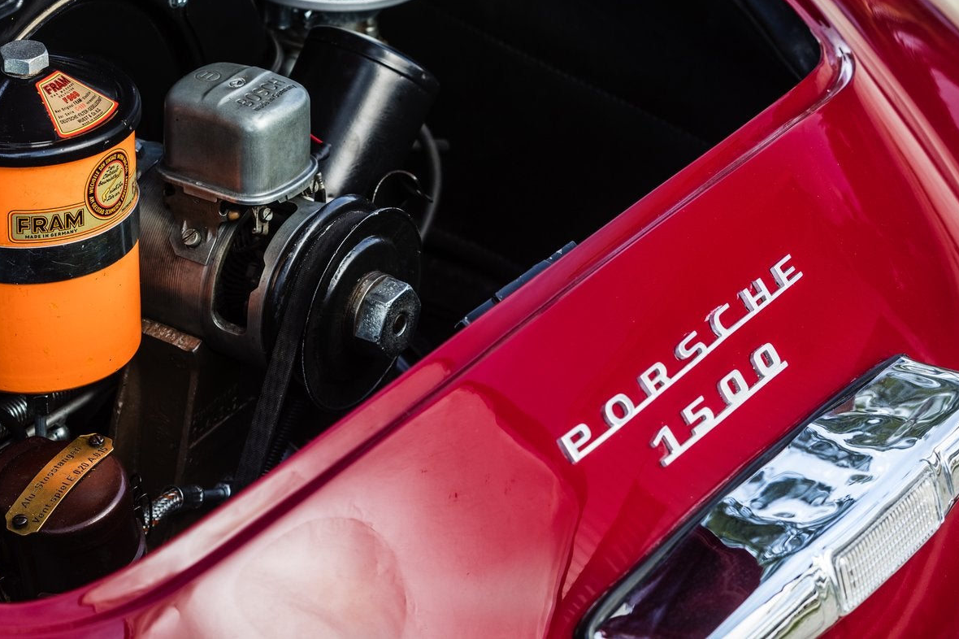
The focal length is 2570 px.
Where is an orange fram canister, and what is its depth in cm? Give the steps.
Pixel: (36, 216)
Edge pixels: (19, 41), (52, 389)
Size in pixels = sqrt((52 - 19)**2 + (389 - 41)**2) = 350 px
Actual size ~ 17.0 cm
Depth = focal length * actual size / size in pixels = 2570 * 17.0 / 350 = 124.8 cm
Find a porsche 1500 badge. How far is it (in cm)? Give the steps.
Pixel: (689, 359)
Edge pixels: (569, 460), (800, 278)
Size in pixels = sqrt((800 - 569)**2 + (460 - 278)**2) = 294 px
Actual size ~ 14.2 cm
Depth = focal length * actual size / size in pixels = 2570 * 14.2 / 294 = 124.1 cm
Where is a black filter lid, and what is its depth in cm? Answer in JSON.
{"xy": [26, 107], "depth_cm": 123.9}
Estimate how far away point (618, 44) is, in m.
1.59
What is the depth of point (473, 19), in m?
1.70
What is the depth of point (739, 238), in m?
1.29
